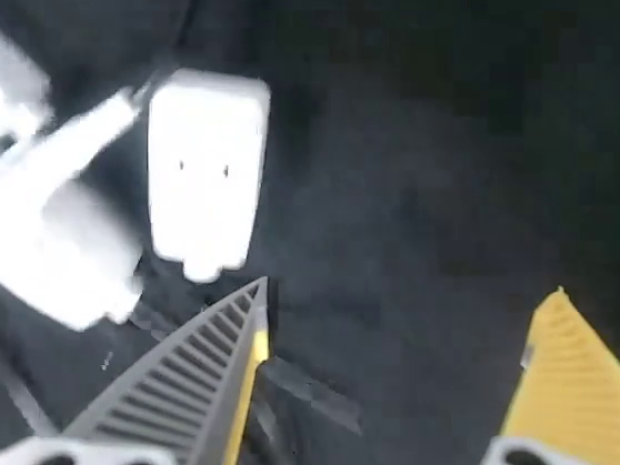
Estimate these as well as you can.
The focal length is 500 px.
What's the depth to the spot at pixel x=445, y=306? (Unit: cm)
17.2
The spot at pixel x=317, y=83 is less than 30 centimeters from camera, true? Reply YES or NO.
YES
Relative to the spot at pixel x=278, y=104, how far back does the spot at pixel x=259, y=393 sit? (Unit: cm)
4.3
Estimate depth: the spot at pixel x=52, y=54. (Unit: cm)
15.3
